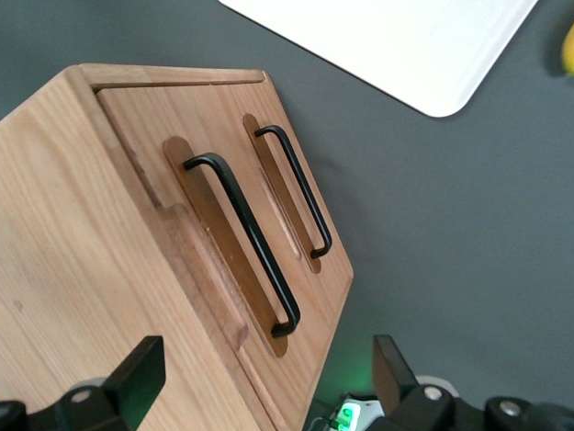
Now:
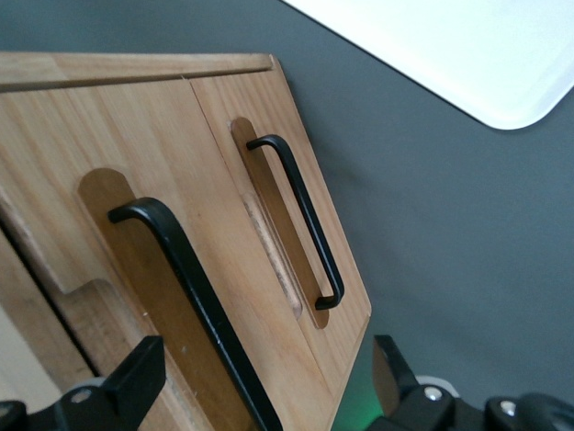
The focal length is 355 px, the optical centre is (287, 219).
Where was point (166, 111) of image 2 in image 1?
[204, 105]
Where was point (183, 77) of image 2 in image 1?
[210, 84]
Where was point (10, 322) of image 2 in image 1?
[142, 217]
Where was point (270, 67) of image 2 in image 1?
[263, 80]
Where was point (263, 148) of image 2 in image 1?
[265, 136]
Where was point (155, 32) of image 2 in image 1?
[165, 56]
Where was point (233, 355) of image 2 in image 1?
[266, 254]
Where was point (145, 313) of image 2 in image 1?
[208, 229]
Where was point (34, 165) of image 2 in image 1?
[143, 131]
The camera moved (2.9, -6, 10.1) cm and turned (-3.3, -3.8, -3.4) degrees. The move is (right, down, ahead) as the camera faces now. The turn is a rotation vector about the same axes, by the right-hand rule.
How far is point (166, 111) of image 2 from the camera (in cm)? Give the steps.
In image 1: (204, 105)
Lens distortion: small
With the camera's turn undone = (204, 105) rotated by (3.3, 3.8, 3.4) degrees = (235, 80)
Parallax in x = 235 − 166 = 69 px
Pixels from centre = 235 − 287 = -52 px
Depth = (focal length × move right − pixels from centre × move ahead) ÷ parallax = (355 × 2.9 − (-52) × 10.1) ÷ 69 = (1029.5 − (-525.2)) ÷ 69 = 1554.7 ÷ 69 = 22.5 cm
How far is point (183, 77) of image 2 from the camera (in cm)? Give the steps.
In image 1: (210, 84)
Lens distortion: small
With the camera's turn undone = (210, 84) rotated by (3.3, 3.8, 3.4) degrees = (242, 58)
Parallax in x = 242 − 183 = 59 px
Pixels from centre = 242 − 287 = -45 px
Depth = (focal length × move right − pixels from centre × move ahead) ÷ parallax = (355 × 2.9 − (-45) × 10.1) ÷ 59 = (1029.5 − (-454.5)) ÷ 59 = 1484 ÷ 59 = 25.2 cm
